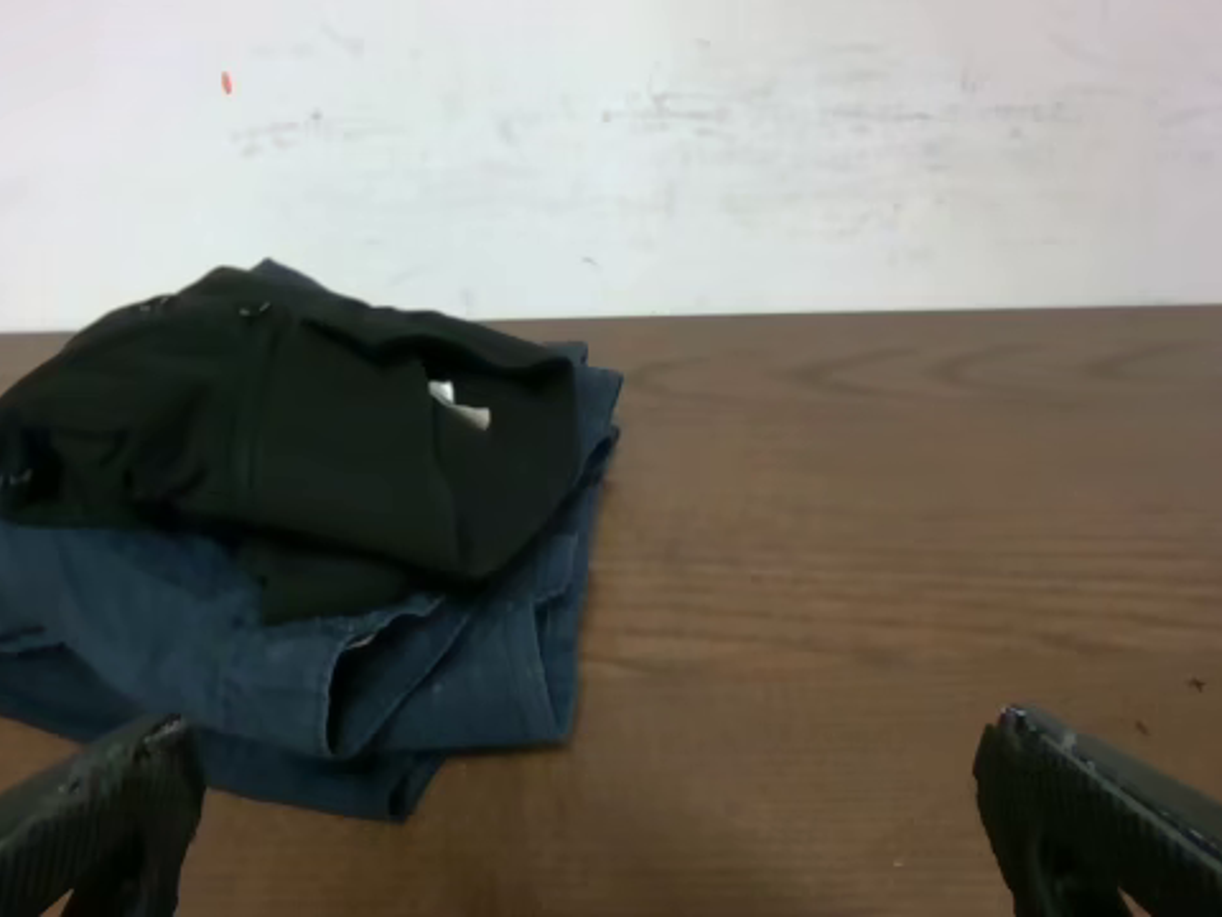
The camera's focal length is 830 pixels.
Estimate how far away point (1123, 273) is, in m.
0.621
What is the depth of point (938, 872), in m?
0.254
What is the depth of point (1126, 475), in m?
0.438
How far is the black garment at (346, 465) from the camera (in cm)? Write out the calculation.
Actual size ≈ 18.0 cm
Opposite edges: (21, 381), (546, 517)
Apparent size = √((546 − 21)² + (517 − 381)²) = 542 px
Depth = focal length × actual size ÷ apparent size = 830 × 18.0 ÷ 542 = 27.6 cm
